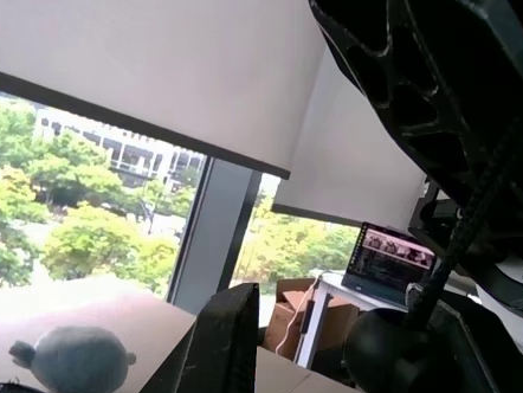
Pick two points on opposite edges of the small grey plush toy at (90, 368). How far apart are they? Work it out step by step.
Real size ≈ 7.8 cm
Edges: (46, 333), (115, 389)
Apparent size = sqrt((115 - 46)^2 + (389 - 333)^2) = 89 px
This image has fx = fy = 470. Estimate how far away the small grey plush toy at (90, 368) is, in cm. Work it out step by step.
Distance = focal length * real size / apparent size = 470 * 7.8 / 89 = 41.2 cm
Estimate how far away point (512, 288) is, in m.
0.13
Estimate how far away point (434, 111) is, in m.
0.07
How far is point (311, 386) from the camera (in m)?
0.58
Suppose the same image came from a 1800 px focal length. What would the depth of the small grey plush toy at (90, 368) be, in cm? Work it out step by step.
Distance = focal length * real size / apparent size = 1800 * 7.8 / 89 = 157.8 cm
